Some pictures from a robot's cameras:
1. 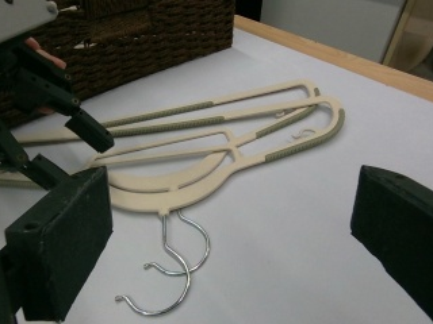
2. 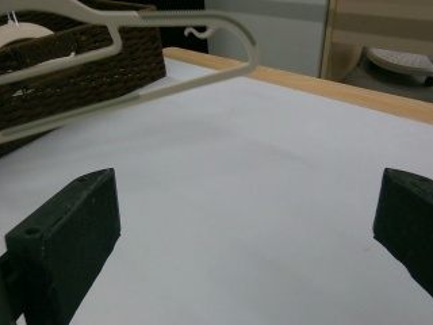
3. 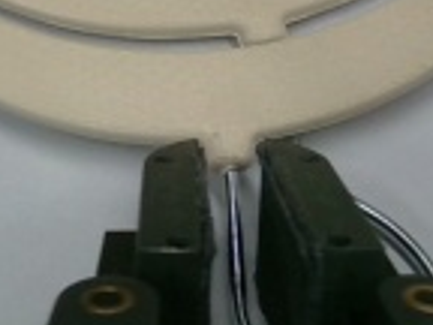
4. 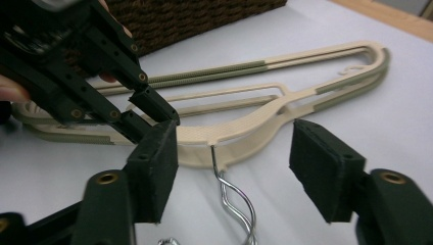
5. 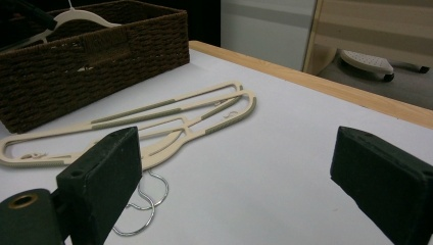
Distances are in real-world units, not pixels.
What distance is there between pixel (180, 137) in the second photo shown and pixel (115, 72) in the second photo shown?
177 mm.
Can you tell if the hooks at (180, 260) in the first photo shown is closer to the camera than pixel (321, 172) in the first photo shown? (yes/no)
Yes.
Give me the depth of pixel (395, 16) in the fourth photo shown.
353 mm.
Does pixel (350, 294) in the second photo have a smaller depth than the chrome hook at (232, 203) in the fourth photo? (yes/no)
No.
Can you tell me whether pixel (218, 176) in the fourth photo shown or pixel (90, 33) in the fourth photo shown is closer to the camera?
Pixel (90, 33) in the fourth photo shown.
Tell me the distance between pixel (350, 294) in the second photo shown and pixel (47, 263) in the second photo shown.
215 mm.
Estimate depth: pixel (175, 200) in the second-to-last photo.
179 mm.
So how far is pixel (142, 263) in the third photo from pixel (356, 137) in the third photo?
46 mm.
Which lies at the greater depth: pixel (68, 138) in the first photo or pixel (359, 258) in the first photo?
Pixel (68, 138) in the first photo.
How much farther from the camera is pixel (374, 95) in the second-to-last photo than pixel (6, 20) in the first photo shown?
64 mm.
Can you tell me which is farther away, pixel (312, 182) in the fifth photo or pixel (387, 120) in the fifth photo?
Pixel (387, 120) in the fifth photo.
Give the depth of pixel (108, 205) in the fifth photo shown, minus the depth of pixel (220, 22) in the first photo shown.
-372 mm.
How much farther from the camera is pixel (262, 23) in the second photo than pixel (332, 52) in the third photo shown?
1399 mm.
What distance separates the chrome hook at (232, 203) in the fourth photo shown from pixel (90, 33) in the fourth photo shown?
160 mm.
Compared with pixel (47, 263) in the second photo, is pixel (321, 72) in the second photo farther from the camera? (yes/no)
Yes.
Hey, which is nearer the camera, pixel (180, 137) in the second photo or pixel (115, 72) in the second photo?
Pixel (180, 137) in the second photo.
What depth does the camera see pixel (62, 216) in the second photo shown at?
67 mm.
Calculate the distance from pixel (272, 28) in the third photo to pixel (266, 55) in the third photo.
20 mm.
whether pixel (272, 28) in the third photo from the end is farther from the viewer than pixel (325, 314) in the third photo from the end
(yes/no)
Yes.
